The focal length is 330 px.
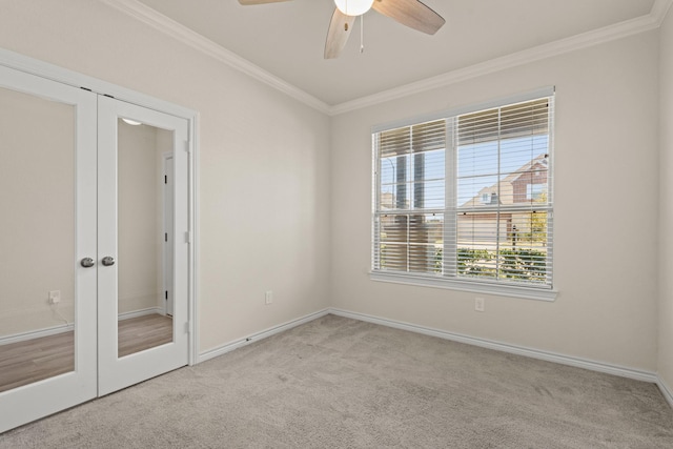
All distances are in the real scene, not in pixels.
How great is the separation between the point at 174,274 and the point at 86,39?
5.70 feet

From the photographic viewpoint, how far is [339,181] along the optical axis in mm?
4250

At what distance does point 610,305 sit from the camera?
2607 mm

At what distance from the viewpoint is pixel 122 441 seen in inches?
70.4

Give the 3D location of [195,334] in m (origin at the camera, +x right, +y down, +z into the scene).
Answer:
(-1.20, 0.94, 2.76)

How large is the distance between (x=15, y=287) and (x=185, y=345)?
1.20 metres

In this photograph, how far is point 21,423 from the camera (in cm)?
189

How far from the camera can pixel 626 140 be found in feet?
8.34

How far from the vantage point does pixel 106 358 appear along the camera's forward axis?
7.37 feet

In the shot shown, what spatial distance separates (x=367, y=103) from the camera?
396cm

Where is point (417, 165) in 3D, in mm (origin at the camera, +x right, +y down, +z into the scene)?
(917, -663, 3660)

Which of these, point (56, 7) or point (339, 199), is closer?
point (56, 7)

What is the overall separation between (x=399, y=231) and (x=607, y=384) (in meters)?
2.19

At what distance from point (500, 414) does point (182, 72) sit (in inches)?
135

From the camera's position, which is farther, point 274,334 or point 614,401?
point 274,334

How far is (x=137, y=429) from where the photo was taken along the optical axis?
189cm

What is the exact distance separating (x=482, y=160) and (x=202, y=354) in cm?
318

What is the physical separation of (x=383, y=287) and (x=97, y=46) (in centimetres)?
337

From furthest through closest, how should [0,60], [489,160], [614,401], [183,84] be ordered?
[489,160]
[183,84]
[614,401]
[0,60]

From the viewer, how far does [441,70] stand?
3.27 m

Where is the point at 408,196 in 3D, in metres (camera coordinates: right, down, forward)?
(0.83, -0.33, 3.73)

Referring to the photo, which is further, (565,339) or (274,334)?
(274,334)

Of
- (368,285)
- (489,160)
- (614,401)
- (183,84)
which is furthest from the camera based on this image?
(368,285)
